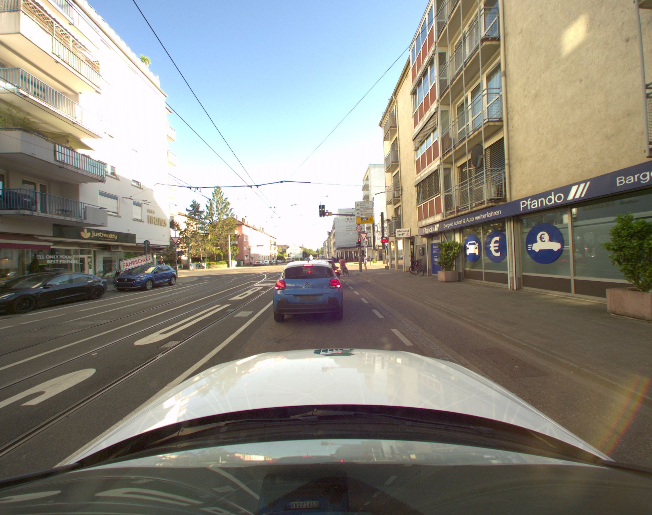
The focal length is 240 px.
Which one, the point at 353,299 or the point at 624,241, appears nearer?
the point at 624,241

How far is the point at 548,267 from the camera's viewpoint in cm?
716

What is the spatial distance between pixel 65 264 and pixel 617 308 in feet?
93.5

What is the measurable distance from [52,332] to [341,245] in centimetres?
6922

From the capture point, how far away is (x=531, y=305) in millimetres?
5943

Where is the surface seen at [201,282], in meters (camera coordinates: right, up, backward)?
(-9.55, -1.96, -18.09)

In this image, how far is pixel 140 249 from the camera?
22.4 meters

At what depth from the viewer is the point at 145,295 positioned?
40.9ft

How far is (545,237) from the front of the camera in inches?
283

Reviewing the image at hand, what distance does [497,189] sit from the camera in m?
8.67

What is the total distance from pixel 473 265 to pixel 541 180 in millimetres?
5060

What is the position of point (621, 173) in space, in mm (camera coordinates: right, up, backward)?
(5815, 1626, -4882)

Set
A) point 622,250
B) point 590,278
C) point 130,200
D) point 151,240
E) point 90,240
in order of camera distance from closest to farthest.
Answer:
point 622,250
point 590,278
point 90,240
point 130,200
point 151,240

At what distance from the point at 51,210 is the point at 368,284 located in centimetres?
1943

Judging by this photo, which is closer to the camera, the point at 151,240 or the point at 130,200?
the point at 130,200

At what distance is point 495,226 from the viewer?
11.9 metres

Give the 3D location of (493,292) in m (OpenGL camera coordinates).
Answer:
(5.32, -1.16, -7.97)

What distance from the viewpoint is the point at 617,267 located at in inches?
181

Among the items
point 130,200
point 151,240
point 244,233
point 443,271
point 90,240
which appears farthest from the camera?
point 244,233

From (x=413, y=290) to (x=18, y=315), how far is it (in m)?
14.6

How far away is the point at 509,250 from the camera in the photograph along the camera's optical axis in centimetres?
832

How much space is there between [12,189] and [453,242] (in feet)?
74.2

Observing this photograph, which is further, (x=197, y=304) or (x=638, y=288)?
(x=197, y=304)
